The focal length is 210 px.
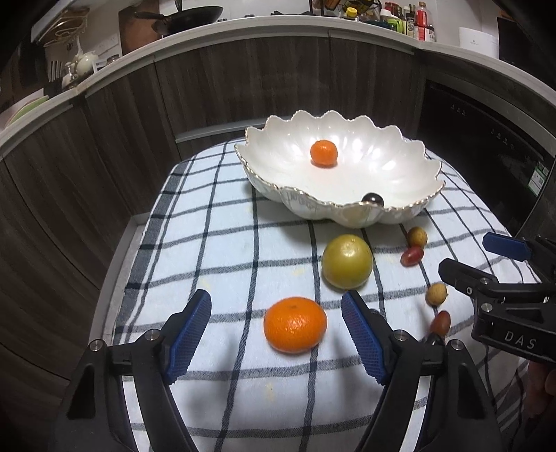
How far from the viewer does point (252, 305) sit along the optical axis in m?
0.184

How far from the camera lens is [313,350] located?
0.153 meters

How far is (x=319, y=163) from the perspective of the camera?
12.43 inches

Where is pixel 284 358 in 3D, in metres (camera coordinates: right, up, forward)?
(0.007, -0.096, 0.150)

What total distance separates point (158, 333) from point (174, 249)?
178mm

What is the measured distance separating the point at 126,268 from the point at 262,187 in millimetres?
929

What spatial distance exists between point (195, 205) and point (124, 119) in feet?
2.231

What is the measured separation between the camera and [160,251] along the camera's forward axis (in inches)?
9.09

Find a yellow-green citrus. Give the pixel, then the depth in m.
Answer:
(347, 261), 0.167 m

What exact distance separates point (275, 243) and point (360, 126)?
11.28 inches

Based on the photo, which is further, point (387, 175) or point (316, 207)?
point (387, 175)

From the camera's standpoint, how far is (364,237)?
0.752ft

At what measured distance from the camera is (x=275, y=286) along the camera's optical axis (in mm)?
197

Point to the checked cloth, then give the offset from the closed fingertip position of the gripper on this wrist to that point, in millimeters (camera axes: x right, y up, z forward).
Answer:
(215, 243), offset (-67, 28, 105)

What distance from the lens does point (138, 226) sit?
0.995 m

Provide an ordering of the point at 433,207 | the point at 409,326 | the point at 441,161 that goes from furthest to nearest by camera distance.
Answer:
the point at 441,161
the point at 433,207
the point at 409,326

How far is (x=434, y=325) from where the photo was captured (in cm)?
13.8

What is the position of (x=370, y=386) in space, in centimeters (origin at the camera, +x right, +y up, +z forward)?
(7.4, -11.6, 12.4)

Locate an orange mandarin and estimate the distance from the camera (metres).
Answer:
(295, 325), 0.134 metres

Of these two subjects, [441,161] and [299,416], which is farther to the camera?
[441,161]
